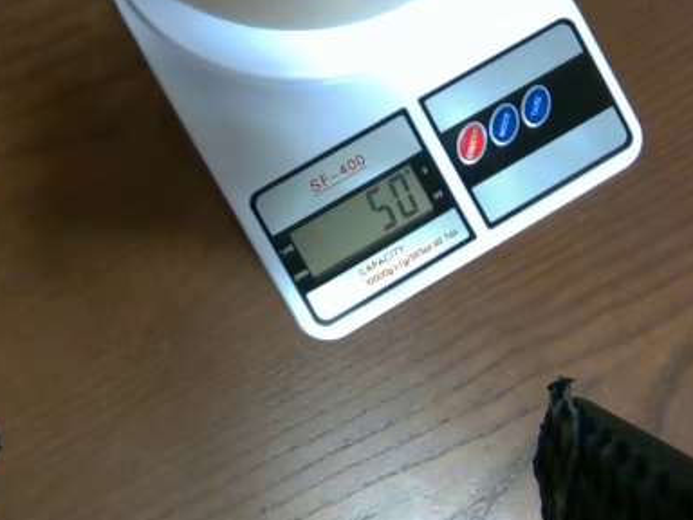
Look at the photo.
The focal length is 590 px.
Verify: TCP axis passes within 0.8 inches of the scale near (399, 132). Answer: no
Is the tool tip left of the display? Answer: yes
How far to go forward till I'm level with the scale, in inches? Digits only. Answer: 5.4
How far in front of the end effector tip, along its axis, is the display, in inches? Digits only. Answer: 4.9
